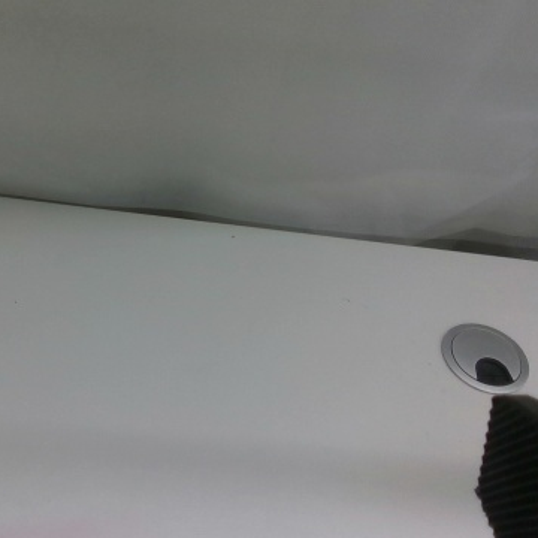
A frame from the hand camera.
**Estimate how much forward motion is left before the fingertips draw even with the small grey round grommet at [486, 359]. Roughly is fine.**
29 cm.

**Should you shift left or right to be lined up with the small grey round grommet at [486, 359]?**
Right.

